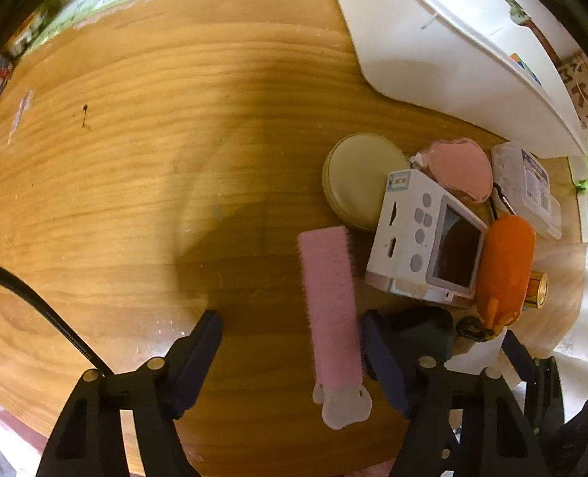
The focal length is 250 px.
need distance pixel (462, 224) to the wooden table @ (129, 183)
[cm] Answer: Around 18.7 centimetres.
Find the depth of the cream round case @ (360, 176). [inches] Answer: It's roughly 4.6 inches from the lens.
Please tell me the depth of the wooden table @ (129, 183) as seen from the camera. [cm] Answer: Estimated at 11.2 centimetres.
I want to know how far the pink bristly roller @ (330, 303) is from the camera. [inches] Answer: I'd say 4.5 inches.
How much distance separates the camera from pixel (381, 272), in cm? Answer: It's about 10.2 centimetres away.
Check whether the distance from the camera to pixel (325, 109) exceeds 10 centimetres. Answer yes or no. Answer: Yes
